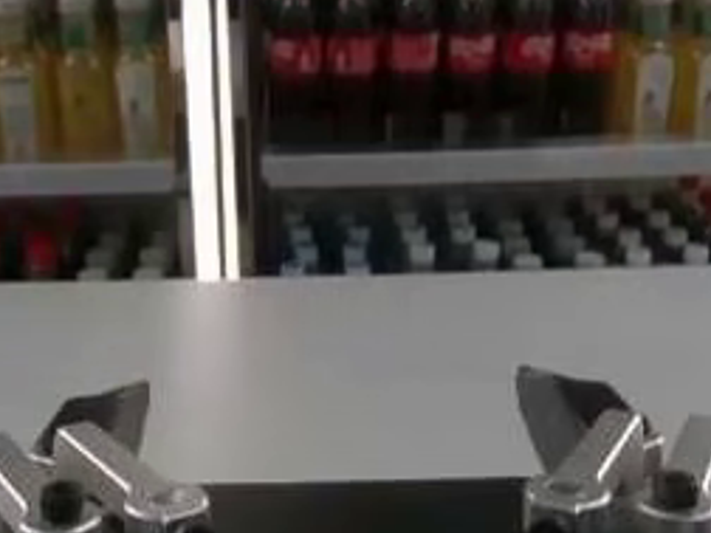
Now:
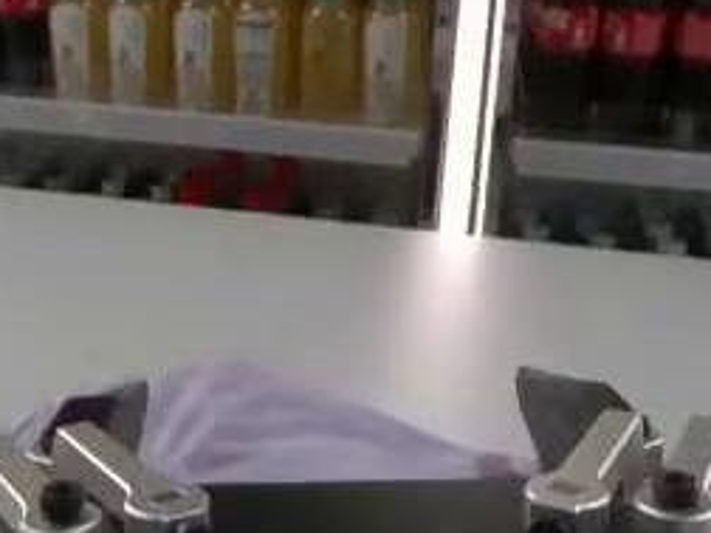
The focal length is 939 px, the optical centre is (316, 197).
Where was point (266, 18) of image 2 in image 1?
[23, 72]
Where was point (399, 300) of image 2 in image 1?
[93, 349]
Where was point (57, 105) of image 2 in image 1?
out of view
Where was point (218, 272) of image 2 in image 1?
out of view
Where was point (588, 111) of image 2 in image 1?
[323, 126]
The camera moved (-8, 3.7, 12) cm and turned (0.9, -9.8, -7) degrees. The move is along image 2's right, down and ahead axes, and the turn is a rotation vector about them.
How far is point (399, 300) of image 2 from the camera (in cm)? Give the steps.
Same point in image 1: (93, 349)
Lens distortion: small
With the camera's turn undone = (93, 349) rotated by (-0.9, 9.8, 7) degrees = (240, 342)
Shift in x = 240 - 399 = -159 px
Pixels from centre = 240 - 316 = -76 px
Depth = (focal length * move right - pixels from centre * move ahead) / shift = (939 * (-8) - (-76) * 12) / (-159) = (-7512 - (-912)) / (-159) = -6600 / (-159) = 41.5 cm
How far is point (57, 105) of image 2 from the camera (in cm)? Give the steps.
Same point in image 1: out of view, so can't triangulate
Depth ~ 106.3 cm
